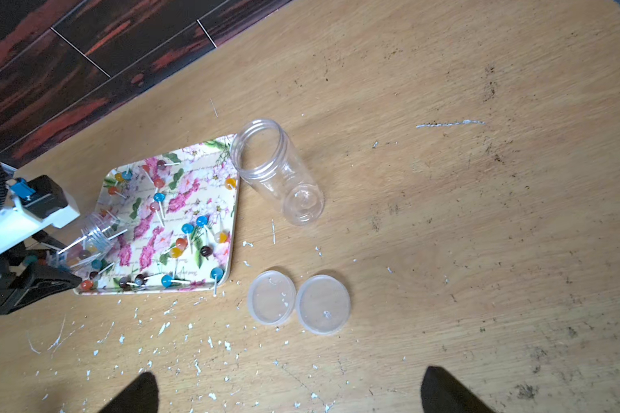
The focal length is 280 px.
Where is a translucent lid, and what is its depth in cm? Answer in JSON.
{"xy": [322, 297], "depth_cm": 28.4}
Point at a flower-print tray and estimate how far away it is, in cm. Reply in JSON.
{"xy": [194, 174], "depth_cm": 42.7}
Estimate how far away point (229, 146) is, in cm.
41.4
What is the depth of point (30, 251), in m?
0.317
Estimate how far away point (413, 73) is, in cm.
33.3
